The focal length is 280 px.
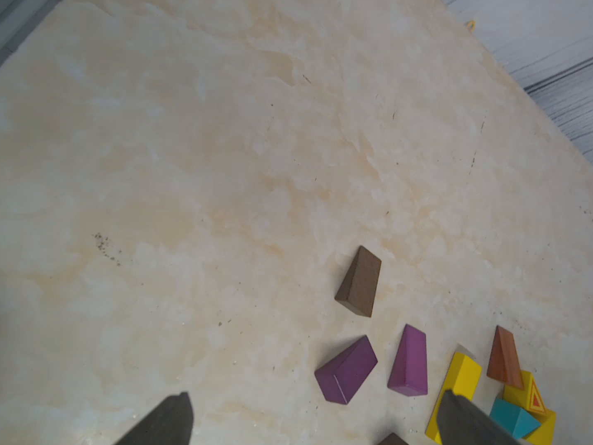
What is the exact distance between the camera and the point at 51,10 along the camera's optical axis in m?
0.230

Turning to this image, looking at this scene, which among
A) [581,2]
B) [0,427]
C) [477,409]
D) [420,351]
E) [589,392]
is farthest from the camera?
[589,392]

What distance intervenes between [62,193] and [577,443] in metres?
0.641

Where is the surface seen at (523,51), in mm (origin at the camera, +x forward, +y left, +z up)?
(385, -308, 217)

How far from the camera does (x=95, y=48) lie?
9.22 inches

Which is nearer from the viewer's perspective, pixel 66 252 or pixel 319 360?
pixel 66 252

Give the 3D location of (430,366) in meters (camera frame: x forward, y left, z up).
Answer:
(0.284, -0.145, -0.146)

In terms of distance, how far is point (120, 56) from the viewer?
23.9 centimetres

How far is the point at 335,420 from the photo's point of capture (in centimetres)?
24.3

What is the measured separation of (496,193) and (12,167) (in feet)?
1.596

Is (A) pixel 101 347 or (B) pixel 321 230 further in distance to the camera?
(B) pixel 321 230

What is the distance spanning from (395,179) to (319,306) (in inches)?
6.22

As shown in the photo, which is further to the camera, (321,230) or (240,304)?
(321,230)

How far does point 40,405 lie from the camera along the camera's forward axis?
0.599 ft

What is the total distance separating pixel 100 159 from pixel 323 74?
218 millimetres

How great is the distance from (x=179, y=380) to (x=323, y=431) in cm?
13.4

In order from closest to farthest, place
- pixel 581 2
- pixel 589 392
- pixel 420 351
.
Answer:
pixel 420 351
pixel 581 2
pixel 589 392

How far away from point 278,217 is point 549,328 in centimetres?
39.9

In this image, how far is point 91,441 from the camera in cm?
18.7

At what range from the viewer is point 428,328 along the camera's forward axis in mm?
291

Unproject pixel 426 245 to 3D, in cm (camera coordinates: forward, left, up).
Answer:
(30.8, -14.9, -2.5)

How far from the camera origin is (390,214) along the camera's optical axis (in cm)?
30.0

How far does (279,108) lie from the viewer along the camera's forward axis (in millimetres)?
277
